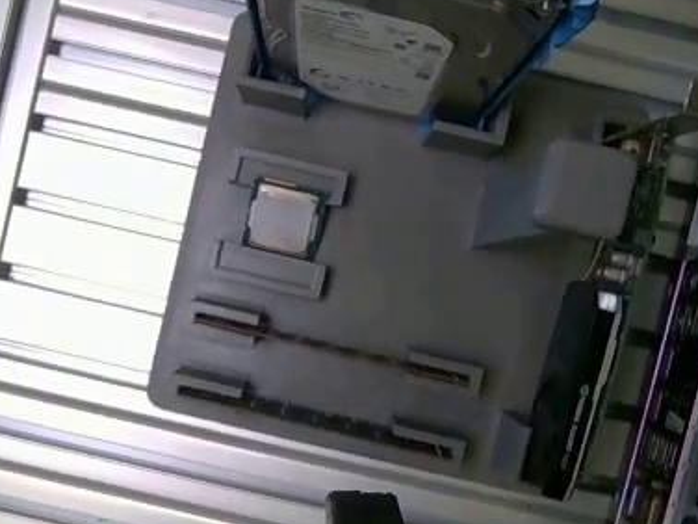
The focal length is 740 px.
### Give the depth of the small square chip relative to the camera.
About 36.2 cm

### Teleop here, how wide is the small square chip so I can set the jaws?
About 3.6 cm

